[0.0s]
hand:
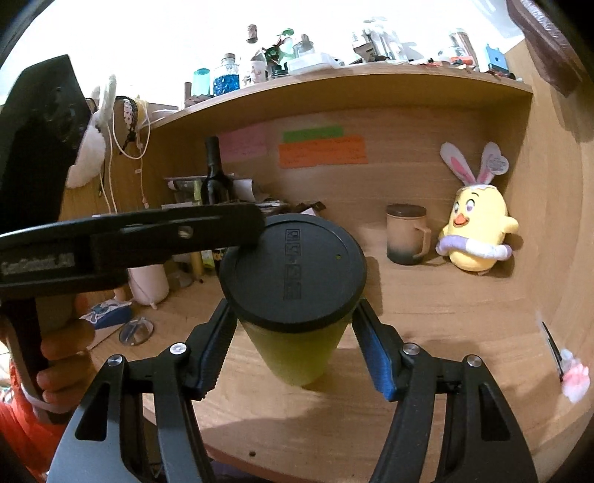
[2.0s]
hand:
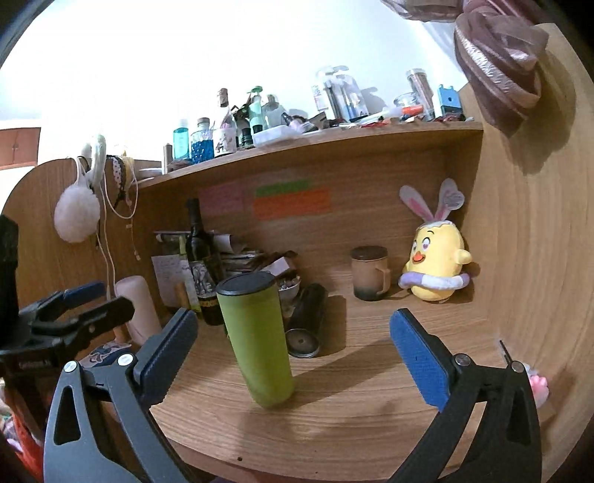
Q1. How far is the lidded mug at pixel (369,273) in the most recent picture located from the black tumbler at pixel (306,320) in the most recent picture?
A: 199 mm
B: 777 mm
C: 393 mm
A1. A

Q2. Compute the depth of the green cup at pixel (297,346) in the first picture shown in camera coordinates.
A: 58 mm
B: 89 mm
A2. B

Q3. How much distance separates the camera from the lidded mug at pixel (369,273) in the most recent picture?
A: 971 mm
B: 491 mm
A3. B

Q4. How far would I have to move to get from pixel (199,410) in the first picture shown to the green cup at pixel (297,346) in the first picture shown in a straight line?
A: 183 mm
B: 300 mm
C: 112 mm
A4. A

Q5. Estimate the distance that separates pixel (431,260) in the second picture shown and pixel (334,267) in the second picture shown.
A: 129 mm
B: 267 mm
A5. B

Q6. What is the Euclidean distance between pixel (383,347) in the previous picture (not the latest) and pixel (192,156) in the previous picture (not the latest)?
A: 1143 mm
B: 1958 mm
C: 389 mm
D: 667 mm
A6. D

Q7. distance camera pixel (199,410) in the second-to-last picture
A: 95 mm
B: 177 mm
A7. B

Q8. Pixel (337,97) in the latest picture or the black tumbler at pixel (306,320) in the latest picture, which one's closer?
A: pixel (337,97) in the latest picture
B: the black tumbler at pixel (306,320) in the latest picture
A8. B

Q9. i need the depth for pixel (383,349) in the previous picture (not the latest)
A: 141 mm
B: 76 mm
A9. B

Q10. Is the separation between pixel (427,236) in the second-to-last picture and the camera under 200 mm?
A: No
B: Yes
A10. A

